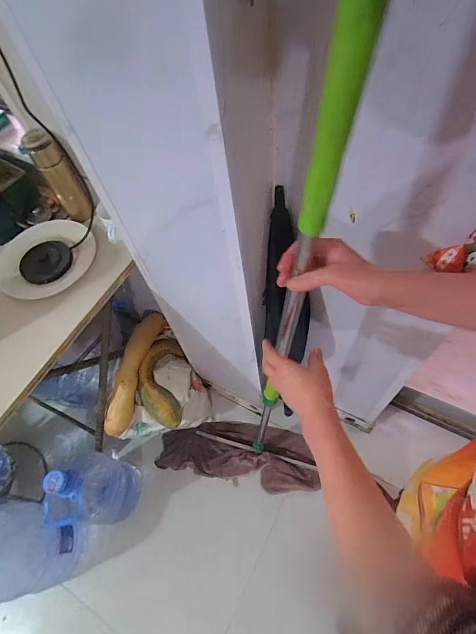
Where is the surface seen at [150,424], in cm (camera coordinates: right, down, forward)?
(-32.5, 40.2, 133.2)

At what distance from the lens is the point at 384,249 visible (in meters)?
0.59

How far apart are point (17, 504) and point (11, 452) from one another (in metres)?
0.35

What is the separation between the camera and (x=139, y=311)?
5.250 ft

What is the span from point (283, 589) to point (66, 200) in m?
1.36

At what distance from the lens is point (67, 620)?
1153 mm

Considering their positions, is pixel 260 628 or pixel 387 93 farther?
pixel 260 628

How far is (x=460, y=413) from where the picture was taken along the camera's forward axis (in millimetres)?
1323

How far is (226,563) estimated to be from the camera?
1215mm

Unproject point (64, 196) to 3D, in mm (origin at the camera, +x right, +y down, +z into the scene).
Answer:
(-445, -308, 917)

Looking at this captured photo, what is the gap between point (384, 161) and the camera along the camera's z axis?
1.714ft

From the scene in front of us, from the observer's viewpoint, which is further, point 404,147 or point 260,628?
point 260,628

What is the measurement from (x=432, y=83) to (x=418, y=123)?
0.191ft

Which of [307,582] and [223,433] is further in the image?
[223,433]

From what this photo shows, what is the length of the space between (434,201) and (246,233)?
12.81 inches

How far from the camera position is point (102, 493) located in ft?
3.97

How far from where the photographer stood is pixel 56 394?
1306mm

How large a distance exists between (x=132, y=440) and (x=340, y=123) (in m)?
1.37

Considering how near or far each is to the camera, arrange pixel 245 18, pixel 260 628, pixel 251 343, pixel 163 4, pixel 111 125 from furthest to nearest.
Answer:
pixel 260 628 → pixel 251 343 → pixel 111 125 → pixel 245 18 → pixel 163 4

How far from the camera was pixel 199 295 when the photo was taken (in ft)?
2.71

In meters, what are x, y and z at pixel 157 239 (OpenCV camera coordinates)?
(-0.159, -0.155, 0.712)

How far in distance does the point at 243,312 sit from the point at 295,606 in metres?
1.03

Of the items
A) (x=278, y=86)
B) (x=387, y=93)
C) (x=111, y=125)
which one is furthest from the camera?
(x=111, y=125)
